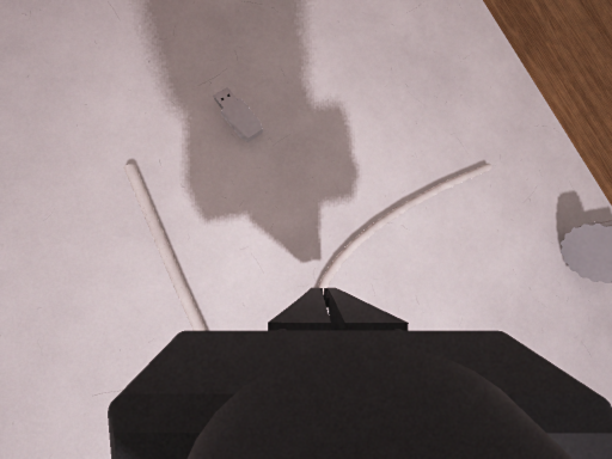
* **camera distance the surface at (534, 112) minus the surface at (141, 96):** 7.8 cm
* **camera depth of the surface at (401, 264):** 19.8 cm
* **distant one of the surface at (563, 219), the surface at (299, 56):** the surface at (563, 219)
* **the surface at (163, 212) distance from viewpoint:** 16.8 cm
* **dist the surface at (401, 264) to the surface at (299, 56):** 18.0 cm
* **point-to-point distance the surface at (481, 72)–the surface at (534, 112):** 6.7 cm
